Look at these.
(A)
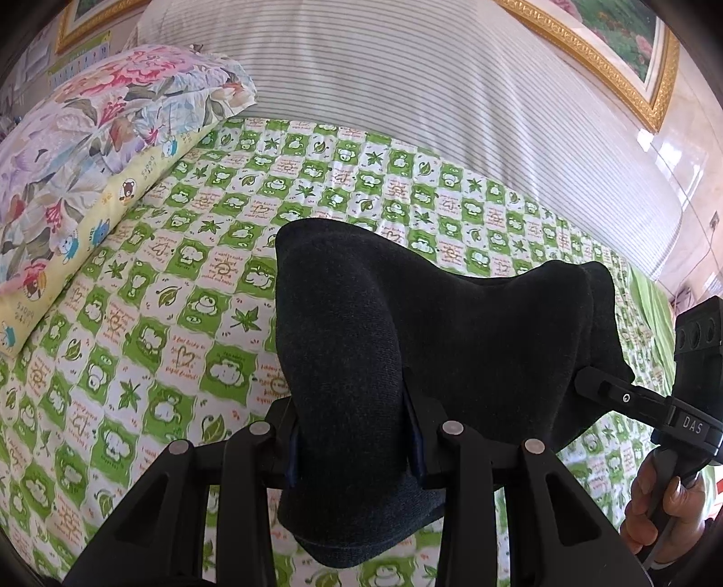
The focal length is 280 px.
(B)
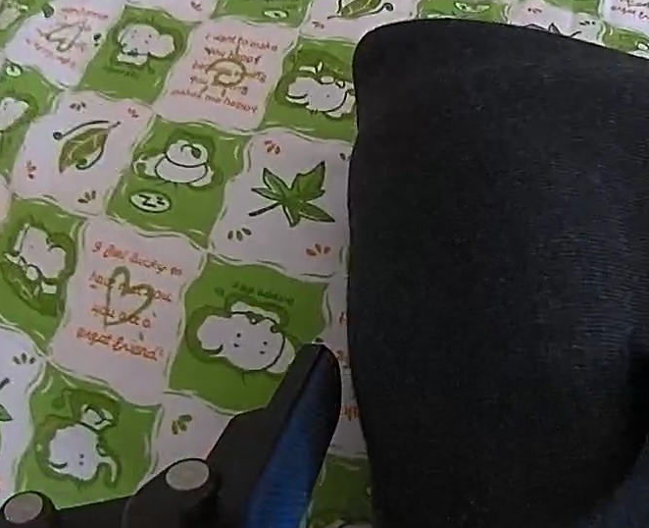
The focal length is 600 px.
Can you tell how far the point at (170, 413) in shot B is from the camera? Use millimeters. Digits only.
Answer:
154
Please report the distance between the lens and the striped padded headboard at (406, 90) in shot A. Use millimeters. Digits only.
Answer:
332
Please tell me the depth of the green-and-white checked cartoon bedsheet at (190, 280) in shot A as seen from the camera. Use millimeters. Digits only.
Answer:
220
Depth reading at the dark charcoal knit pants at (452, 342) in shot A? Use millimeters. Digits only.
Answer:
143
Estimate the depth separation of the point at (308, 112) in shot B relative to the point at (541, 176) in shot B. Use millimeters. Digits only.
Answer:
93
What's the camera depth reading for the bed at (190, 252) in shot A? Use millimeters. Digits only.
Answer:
237
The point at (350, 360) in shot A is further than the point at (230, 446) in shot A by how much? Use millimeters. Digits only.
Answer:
28
